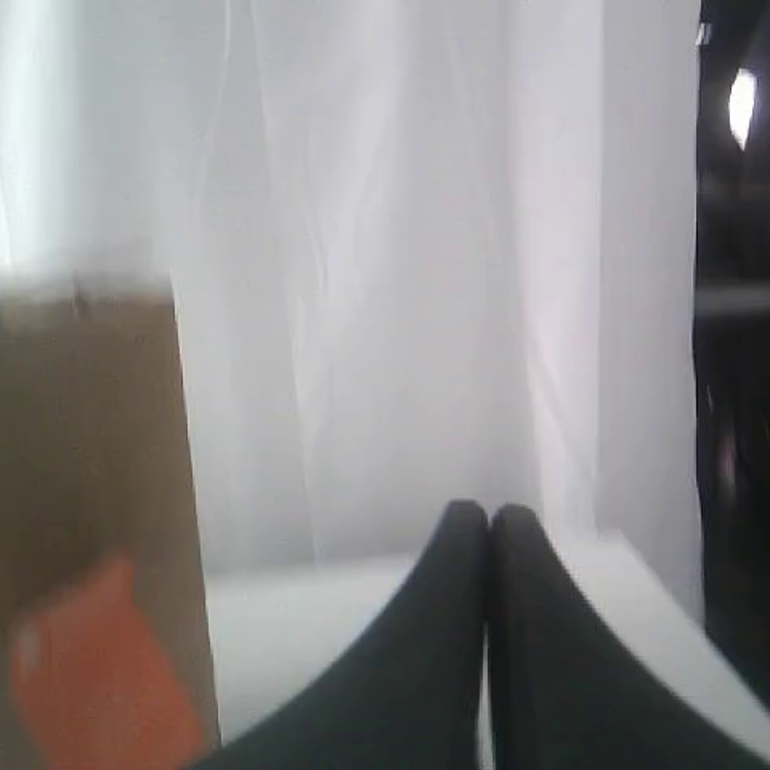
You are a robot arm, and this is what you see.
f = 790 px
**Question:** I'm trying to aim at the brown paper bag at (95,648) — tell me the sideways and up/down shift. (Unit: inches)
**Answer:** 6.2 in left and 6.0 in down to line up with the brown paper bag.

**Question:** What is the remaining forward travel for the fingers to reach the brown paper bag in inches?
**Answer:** Roughly 6.3 in ahead of the tips.

